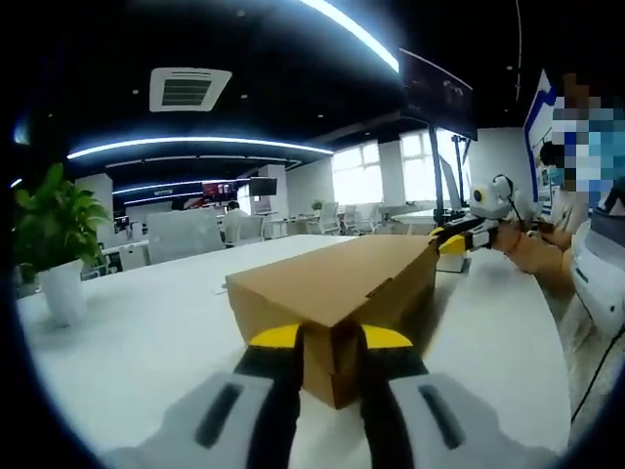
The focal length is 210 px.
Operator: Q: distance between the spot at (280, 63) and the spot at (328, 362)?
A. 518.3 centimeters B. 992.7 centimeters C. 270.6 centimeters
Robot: C
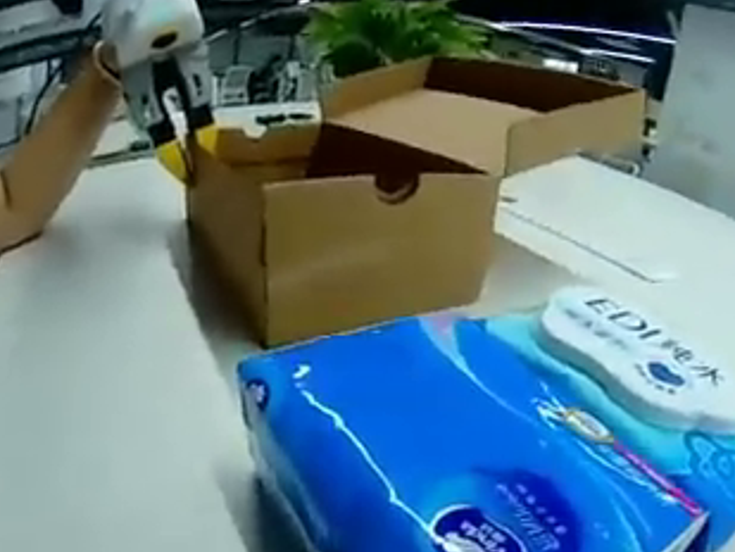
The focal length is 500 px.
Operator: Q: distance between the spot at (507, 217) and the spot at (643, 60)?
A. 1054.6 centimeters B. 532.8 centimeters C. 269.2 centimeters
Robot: B
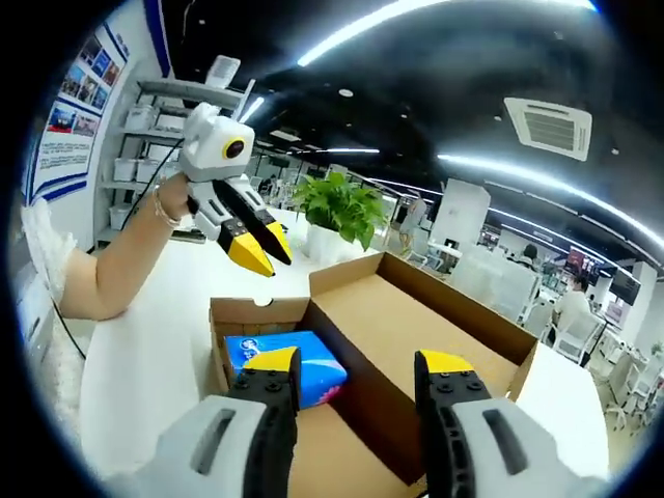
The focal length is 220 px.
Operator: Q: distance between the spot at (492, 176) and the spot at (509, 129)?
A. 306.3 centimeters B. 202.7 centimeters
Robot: B
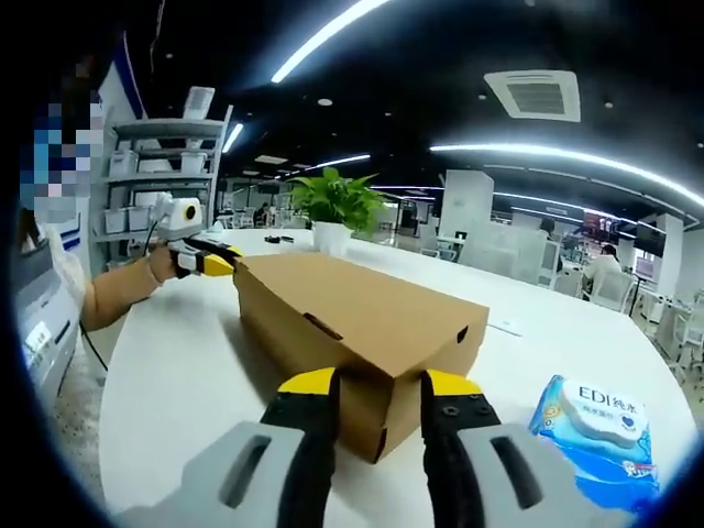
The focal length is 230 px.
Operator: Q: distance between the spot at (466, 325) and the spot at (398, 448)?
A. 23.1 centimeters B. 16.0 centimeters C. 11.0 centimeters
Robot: C
